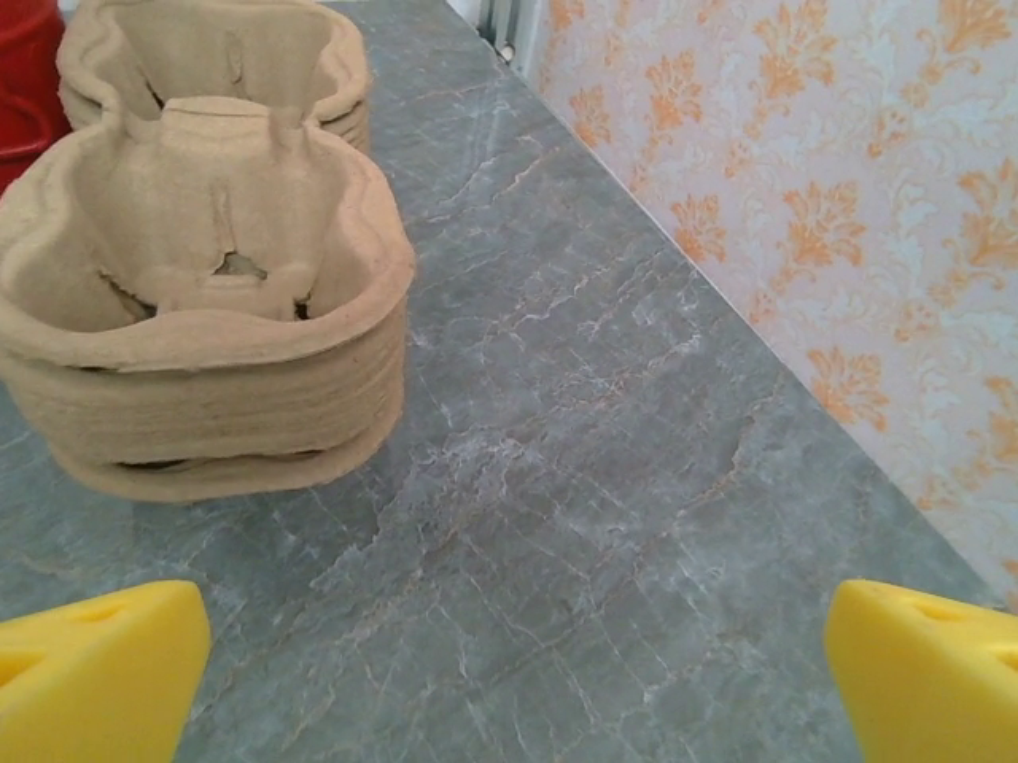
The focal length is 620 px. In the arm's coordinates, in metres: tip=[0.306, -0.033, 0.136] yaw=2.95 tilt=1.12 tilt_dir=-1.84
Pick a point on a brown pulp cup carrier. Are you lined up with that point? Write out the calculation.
Brown pulp cup carrier: pixel (207, 261)
Where the gripper would land if it went straight down: (455, 736)
Offset right in the image ≈ -0.093 m
Offset up in the image ≈ 0.121 m
Image right, in the arm's axes = (cos(yaw), sin(yaw)) = (cos(2.95), sin(2.95)) = (-0.982, 0.190)
Image up, in the arm's axes = (-sin(yaw), cos(yaw)) = (-0.190, -0.982)
Move = offset right · image right + offset up · image up = -0.093 · (-0.982, 0.190) + 0.121 · (-0.190, -0.982) = (0.068, -0.136) m
New position = tip + move = (0.306, -0.033) + (0.068, -0.136) = (0.374, -0.169) m
Distance to move = √(0.068² + (-0.136)²) = 0.152 m
Lined up (within 0.02 m)? 0.152 ≥ 0.02, so no
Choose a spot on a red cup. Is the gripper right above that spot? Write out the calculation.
Red cup: pixel (34, 123)
Where the gripper would land if it went straight down: (455, 736)
Offset right in the image ≈ -0.166 m
Offset up in the image ≈ 0.175 m
Image right, in the arm's axes = (cos(yaw), sin(yaw)) = (cos(2.95), sin(2.95)) = (-0.982, 0.190)
Image up, in the arm's axes = (-sin(yaw), cos(yaw)) = (-0.190, -0.982)
Move = offset right · image right + offset up · image up = -0.166 · (-0.982, 0.190) + 0.175 · (-0.190, -0.982) = (0.130, -0.203) m
New position = tip + move = (0.306, -0.033) + (0.130, -0.203) = (0.436, -0.236) m
Distance to move = √(0.130² + (-0.203)²) = 0.241 m
Lined up (within 0.02 m)? 0.241 ≥ 0.02, so no
